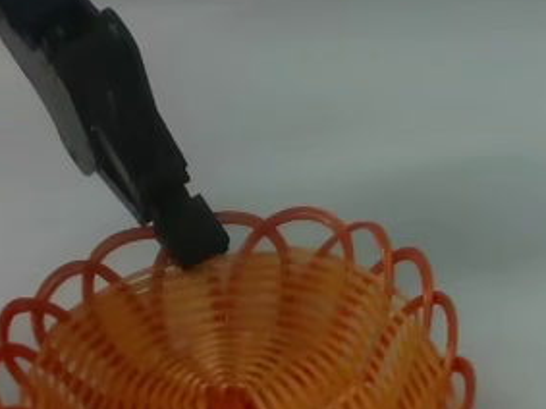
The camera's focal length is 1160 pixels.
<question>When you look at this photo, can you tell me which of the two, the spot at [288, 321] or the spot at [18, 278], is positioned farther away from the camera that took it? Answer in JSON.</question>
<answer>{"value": "spot at [18, 278]"}</answer>
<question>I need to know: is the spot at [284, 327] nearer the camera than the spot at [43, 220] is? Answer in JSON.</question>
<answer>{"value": true}</answer>
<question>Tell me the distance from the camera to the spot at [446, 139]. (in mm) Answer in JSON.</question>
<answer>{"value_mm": 538}</answer>
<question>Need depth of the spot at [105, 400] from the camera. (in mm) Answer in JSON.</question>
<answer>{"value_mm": 349}</answer>
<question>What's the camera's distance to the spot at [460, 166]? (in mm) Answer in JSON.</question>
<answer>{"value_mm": 512}</answer>
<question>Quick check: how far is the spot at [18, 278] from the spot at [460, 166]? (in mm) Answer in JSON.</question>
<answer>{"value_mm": 191}</answer>
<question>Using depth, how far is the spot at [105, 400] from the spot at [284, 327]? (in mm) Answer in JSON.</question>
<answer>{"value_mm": 59}</answer>
